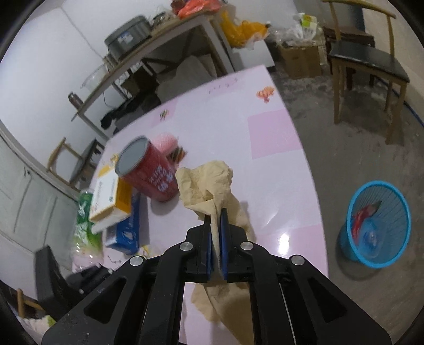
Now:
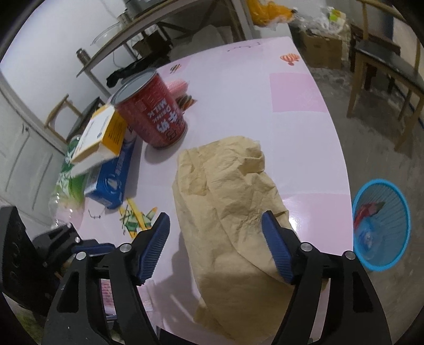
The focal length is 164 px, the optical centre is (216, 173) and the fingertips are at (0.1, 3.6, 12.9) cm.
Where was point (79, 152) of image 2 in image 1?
[96, 212]
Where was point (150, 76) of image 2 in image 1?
[144, 147]
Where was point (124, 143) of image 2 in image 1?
[132, 199]
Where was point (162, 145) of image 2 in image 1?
[165, 199]
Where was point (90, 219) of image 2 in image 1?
[111, 263]
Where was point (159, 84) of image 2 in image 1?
[153, 154]
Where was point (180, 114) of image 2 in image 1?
[175, 173]
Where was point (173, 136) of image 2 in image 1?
[172, 191]
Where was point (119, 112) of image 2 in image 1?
[124, 179]
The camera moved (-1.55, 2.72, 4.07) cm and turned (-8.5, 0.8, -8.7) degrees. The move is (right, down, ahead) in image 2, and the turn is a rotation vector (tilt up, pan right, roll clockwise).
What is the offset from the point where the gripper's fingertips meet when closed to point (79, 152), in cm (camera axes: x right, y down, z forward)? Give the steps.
Match in image 1: (96, 212)
Lens distortion: too large to triangulate
Estimated depth ≈ 14.2 cm
Right of the camera ≈ -16.3 cm
Down from the camera ≈ -2.5 cm
From the fingertips = (right, down, depth) - fingertips = (-16.3, -2.5, 14.2) - (0.1, 3.6, 12.9) = (-16.4, -6.1, 1.3) cm
Between the fingers? no
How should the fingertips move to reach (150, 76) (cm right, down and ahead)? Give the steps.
Match in image 1: (144, 147)
Lens distortion: too large to triangulate
Estimated depth ≈ 13.2 cm
Right of the camera ≈ -6.6 cm
Down from the camera ≈ -9.7 cm
From the fingertips = (right, down, depth) - fingertips = (-6.6, -9.7, 13.2) - (0.1, 3.6, 12.9) = (-6.7, -13.3, 0.3) cm
Between the fingers? no
